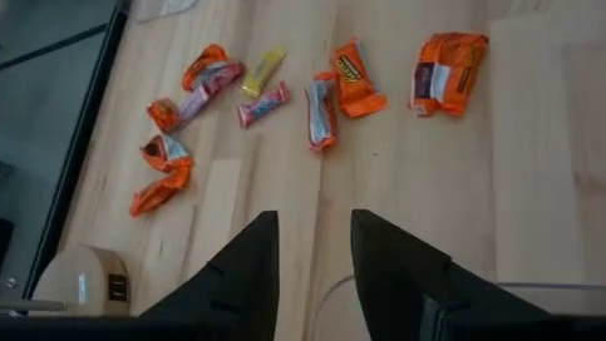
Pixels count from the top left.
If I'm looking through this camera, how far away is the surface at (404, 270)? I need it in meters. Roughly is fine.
0.07 m.

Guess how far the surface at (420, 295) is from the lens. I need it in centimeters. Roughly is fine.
7 cm.

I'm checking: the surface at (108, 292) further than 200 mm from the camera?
Yes.

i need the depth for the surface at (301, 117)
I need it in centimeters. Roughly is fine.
40 cm.

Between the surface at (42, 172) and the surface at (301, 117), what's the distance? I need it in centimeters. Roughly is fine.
236 cm.

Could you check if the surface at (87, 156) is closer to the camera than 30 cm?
No.

